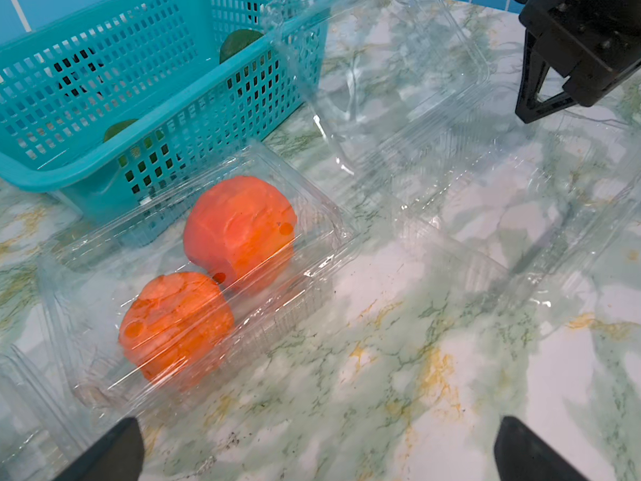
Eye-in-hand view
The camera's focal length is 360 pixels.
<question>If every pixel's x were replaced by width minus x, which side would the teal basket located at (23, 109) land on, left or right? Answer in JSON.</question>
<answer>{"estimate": "right"}</answer>
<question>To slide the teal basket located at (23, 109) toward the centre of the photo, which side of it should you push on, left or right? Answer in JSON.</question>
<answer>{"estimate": "left"}</answer>
